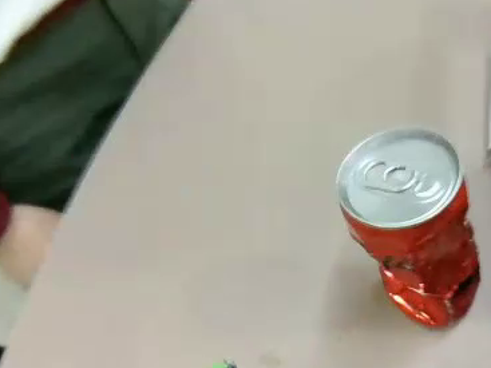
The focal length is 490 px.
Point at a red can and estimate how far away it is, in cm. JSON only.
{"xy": [414, 230], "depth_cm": 17.5}
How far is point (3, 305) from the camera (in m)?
1.357
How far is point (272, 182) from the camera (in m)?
0.334
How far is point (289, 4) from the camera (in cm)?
42.3
